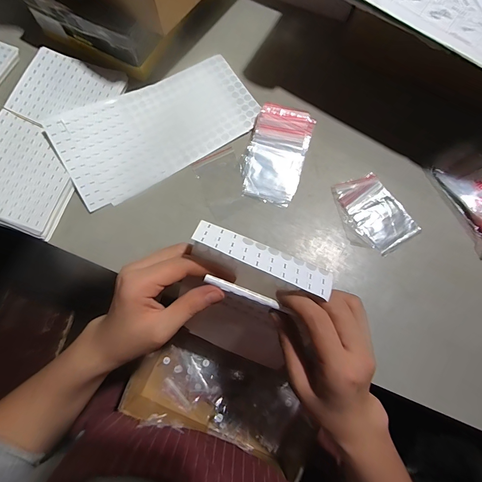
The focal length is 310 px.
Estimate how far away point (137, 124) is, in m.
0.389
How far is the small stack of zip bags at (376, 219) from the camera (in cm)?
37.9
